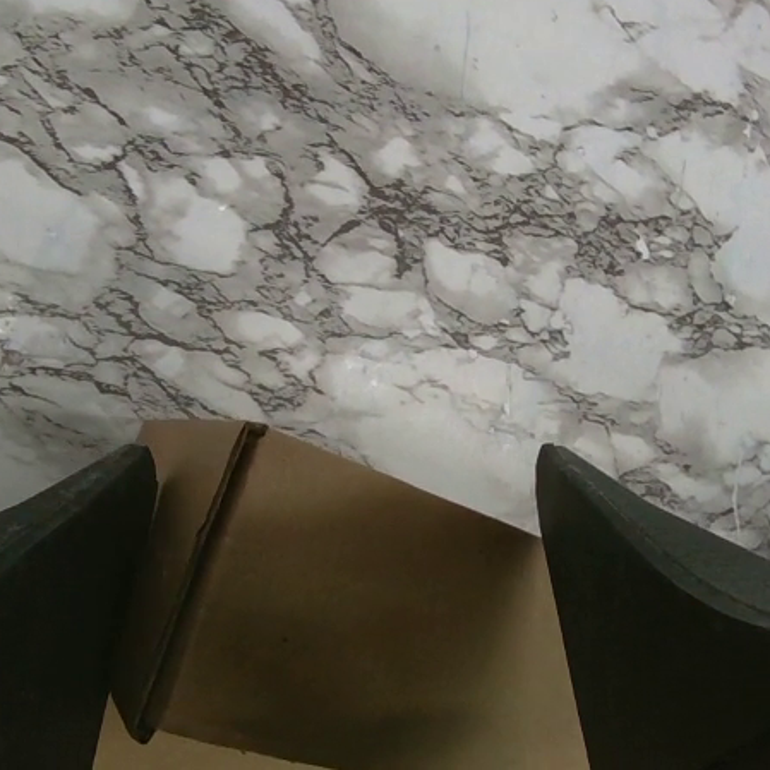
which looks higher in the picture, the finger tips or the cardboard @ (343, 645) The finger tips
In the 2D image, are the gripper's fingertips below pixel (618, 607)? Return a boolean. False
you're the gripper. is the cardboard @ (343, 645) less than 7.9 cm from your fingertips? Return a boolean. True
